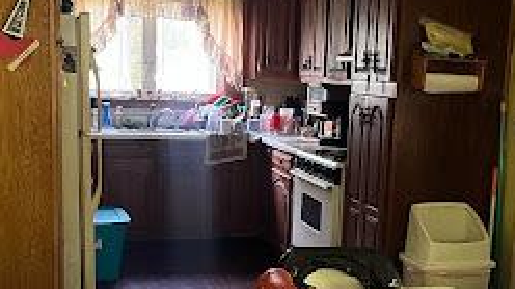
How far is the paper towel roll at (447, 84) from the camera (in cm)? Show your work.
Edges: (423, 83), (479, 83)
Real span ≈ 26.6 cm
Apparent span = 479 − 423 = 56 px
Focal length ≈ 750 px
Distance = focal length × real span ÷ apparent span = 750 × 26.6 ÷ 56 = 356.2 cm
